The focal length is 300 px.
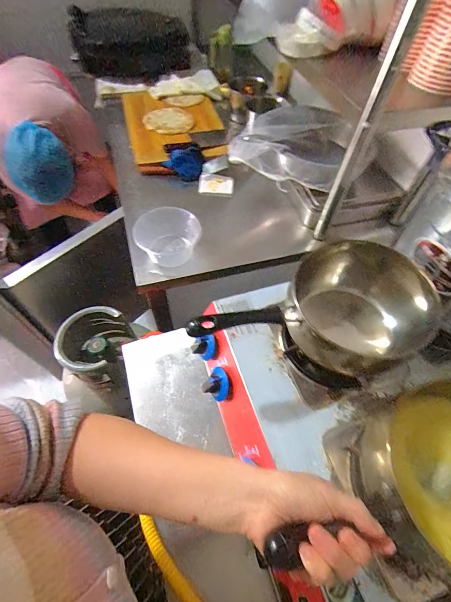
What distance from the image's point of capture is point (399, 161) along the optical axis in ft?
2.63

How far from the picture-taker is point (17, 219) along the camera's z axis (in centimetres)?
134.9

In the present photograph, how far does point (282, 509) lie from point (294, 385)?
0.26m

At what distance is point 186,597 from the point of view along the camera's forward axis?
40.3 centimetres

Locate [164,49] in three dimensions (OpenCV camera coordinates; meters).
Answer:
(-0.230, -0.955, 1.147)

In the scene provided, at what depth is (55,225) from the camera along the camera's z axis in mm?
1432

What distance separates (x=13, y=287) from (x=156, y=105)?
0.92m

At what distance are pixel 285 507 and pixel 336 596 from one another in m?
0.22

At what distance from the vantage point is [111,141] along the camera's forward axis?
107.9 centimetres

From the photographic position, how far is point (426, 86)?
2.185 ft

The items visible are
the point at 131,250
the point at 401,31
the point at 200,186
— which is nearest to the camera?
the point at 401,31

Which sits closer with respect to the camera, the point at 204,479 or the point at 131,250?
the point at 204,479

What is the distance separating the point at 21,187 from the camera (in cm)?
109.5

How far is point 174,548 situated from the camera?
617 millimetres

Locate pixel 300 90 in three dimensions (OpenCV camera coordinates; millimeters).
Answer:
(345, -967, 1391)

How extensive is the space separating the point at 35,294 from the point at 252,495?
803mm

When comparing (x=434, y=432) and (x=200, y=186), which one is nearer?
(x=434, y=432)

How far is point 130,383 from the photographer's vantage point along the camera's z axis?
0.59 meters

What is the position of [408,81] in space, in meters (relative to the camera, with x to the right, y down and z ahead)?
(0.413, -0.496, 0.683)

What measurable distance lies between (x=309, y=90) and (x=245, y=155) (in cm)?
73.7

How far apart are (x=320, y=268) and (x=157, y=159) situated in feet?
2.32

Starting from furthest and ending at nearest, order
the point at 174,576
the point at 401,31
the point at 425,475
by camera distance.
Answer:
the point at 401,31
the point at 174,576
the point at 425,475

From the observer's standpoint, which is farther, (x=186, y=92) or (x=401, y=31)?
(x=186, y=92)
